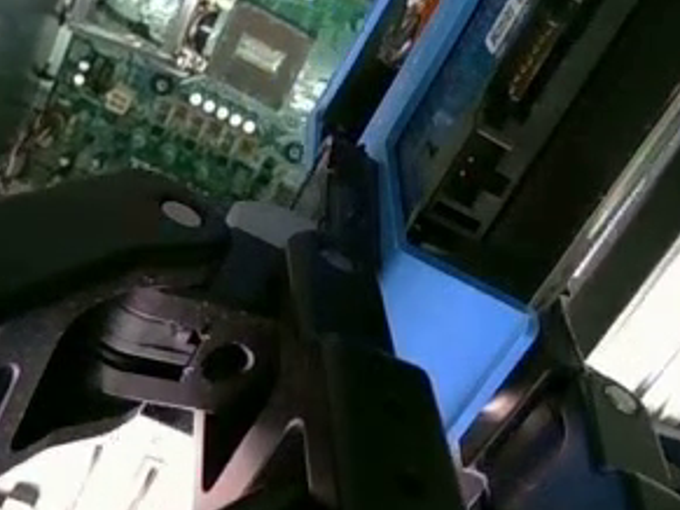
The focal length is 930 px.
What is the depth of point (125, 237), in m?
0.10
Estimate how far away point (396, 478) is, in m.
0.08
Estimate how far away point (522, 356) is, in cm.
13.2
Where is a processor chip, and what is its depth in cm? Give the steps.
Position in the image: (260, 54)
Endpoints: (220, 35), (297, 74)
Apparent size = √((297 - 220)² + (74 - 35)²) = 86 px
Actual size ≈ 4.2 cm
Depth = focal length · actual size / apparent size = 930 · 4.2 / 86 = 45.4 cm
